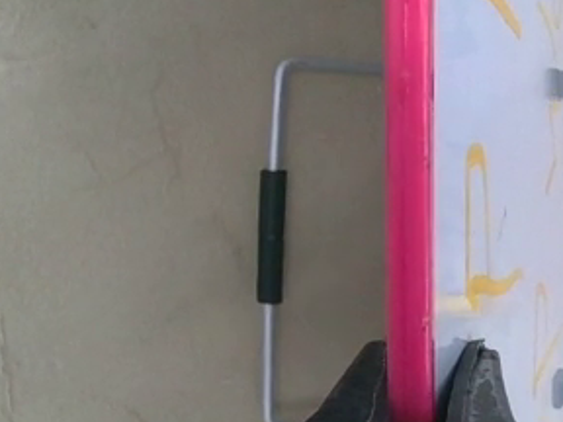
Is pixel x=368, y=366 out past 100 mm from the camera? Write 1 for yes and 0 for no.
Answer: 1
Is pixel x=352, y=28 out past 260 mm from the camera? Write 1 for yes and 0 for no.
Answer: 1
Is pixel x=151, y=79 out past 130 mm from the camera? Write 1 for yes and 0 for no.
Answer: 1
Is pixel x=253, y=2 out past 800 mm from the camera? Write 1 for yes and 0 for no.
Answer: 0
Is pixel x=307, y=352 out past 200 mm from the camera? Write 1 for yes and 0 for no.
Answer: 1
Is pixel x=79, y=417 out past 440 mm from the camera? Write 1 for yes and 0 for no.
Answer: 0
